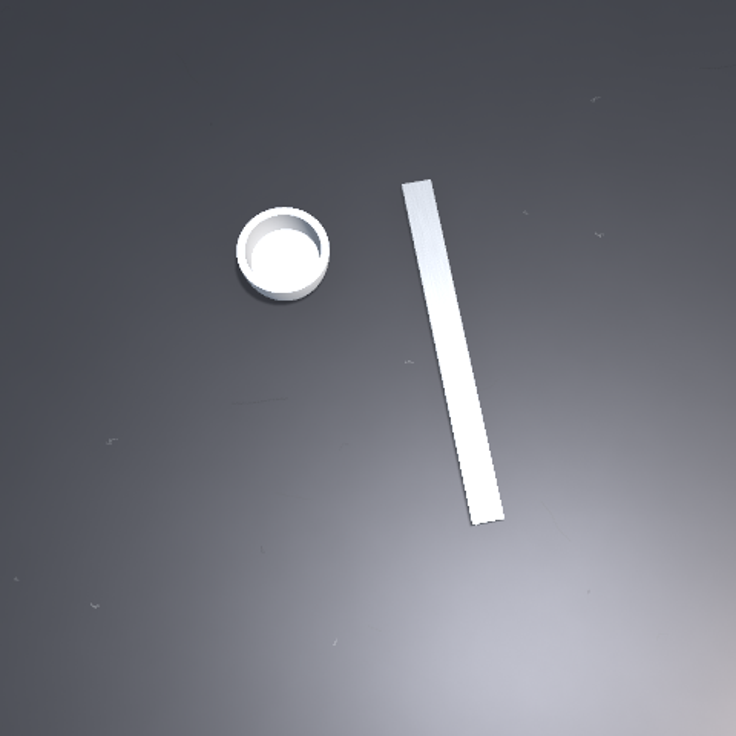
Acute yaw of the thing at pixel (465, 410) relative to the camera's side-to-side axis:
80 deg
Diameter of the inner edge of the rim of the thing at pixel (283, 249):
4 centimeters
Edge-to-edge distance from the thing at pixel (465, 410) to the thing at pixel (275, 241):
4 centimeters
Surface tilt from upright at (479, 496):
90 deg
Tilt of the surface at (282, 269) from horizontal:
0 deg
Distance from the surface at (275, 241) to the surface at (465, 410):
13 centimeters
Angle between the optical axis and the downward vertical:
17 deg
